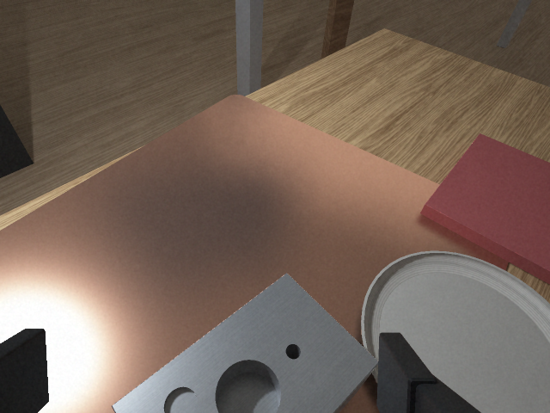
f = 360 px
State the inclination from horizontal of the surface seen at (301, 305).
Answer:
Roughly 0°.
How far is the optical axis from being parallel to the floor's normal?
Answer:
Roughly 43°.
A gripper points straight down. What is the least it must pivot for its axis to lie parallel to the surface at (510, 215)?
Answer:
Roughly 90°.
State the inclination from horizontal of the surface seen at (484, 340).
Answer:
Roughly 0°.
